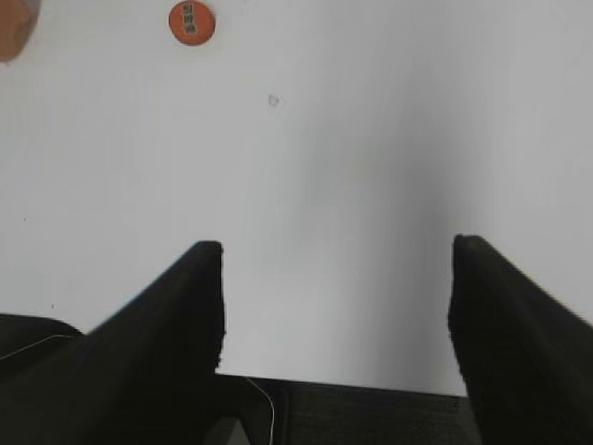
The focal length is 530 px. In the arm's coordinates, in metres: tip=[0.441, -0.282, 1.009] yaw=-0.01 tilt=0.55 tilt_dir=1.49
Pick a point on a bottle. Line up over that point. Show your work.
Bottle: at (14, 22)
Where the gripper would land: (319, 249)
Error right in the image: about -0.191 m
Error up in the image: about 0.143 m
Image right, in the arm's axes = (cos(yaw), sin(yaw)) = (cos(-0.01), sin(-0.01)) = (1.000, -0.010)
Image up, in the arm's axes = (-sin(yaw), cos(yaw)) = (0.010, 1.000)
Move = error right * image right + error up * image up = -0.191 * (1.000, -0.010) + 0.143 * (0.010, 1.000) = (-0.190, 0.145) m
Target = tip + move = (0.441, -0.282) + (-0.190, 0.145) = (0.251, -0.137) m
Distance to move = sqrt((-0.190)^2 + 0.145^2) = 0.239 m
Lined up to begin with (within 0.02 m)? 0.239 >= 0.02, so no
